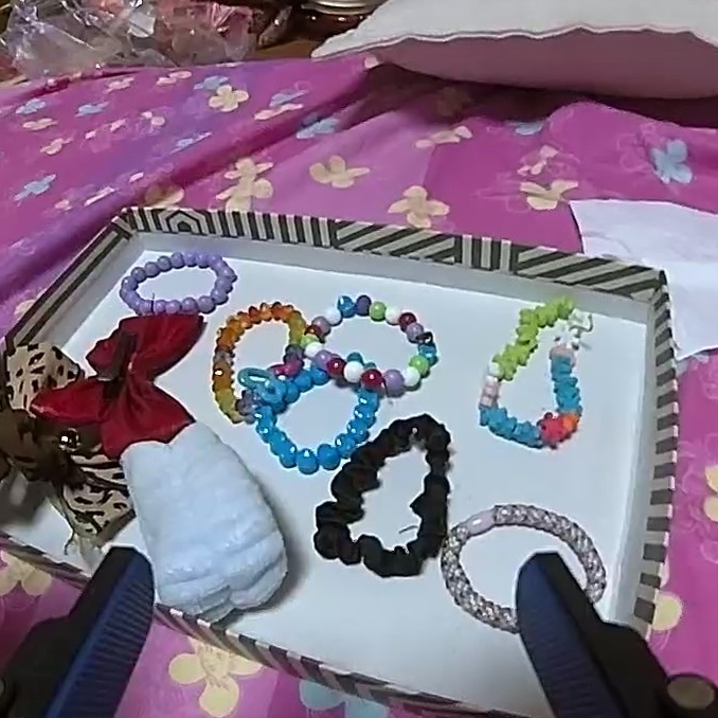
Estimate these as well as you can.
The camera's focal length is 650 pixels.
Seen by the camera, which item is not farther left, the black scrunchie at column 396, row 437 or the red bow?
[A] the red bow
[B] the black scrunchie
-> B
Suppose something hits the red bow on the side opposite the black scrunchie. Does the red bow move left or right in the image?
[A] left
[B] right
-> B
